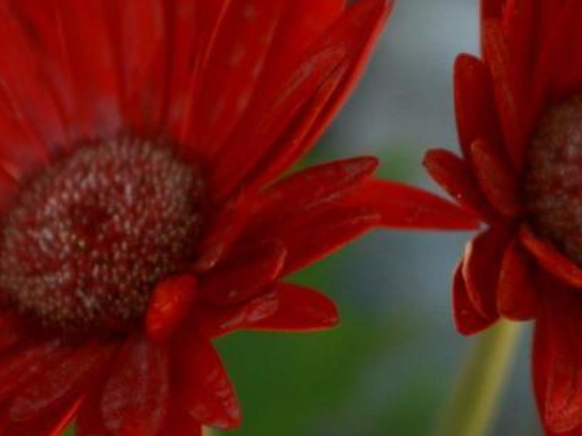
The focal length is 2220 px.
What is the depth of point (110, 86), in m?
0.276
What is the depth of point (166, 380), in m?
0.236
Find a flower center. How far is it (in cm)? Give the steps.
Position in the image: (99, 235)
Opposite edges: (13, 306), (186, 163)
Span in pixels = sqrt((186 - 13)**2 + (306 - 163)**2) = 224 px
True span ~ 2.8 cm
Depth = focal length * true span / span in pixels = 2220 * 2.8 / 224 = 27.8 cm
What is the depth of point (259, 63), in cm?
24.7
